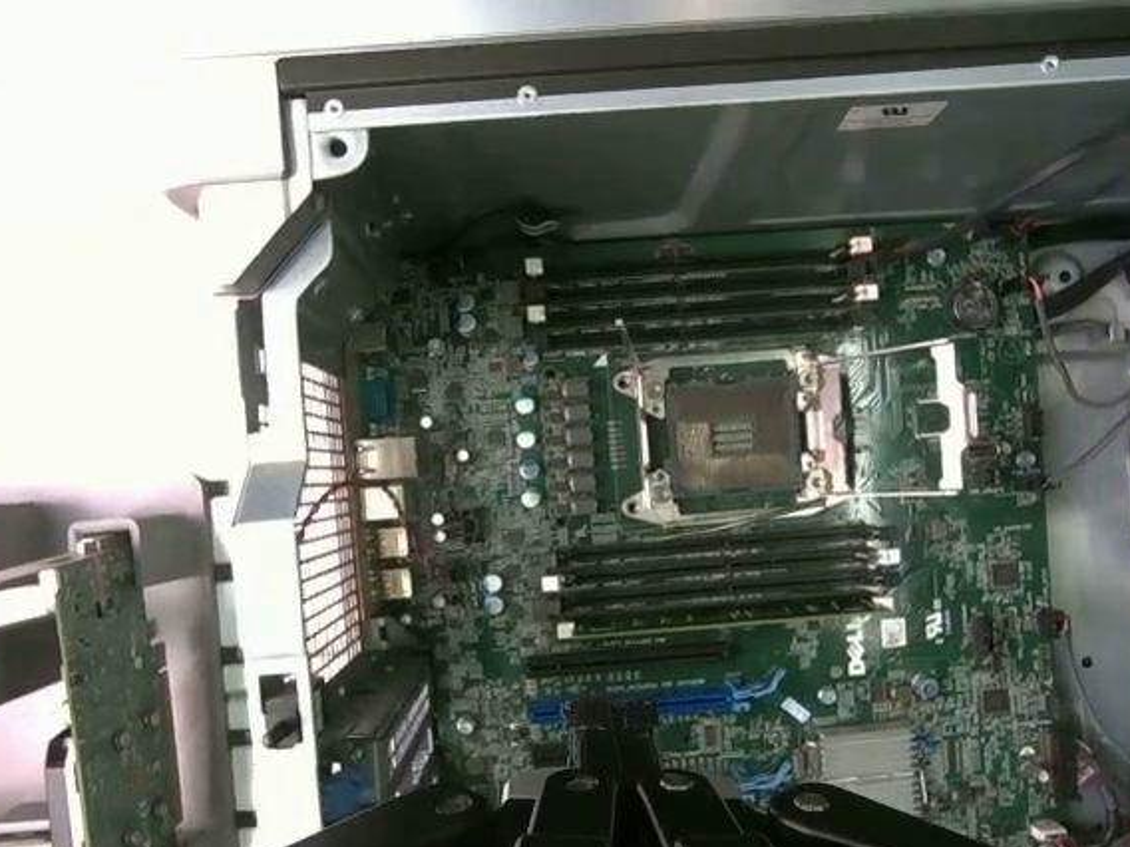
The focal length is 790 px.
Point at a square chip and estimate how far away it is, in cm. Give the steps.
Pixel: (731, 432)
Edges: (669, 438), (799, 431)
Size in the image = √((799 − 669)² + (438 − 431)²) = 130 px
Physical size ≈ 5.8 cm
Depth = focal length × physical size / size in the image = 790 × 5.8 / 130 = 35.2 cm
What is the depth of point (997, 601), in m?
0.358
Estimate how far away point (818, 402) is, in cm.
34.7
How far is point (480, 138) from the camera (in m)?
0.218
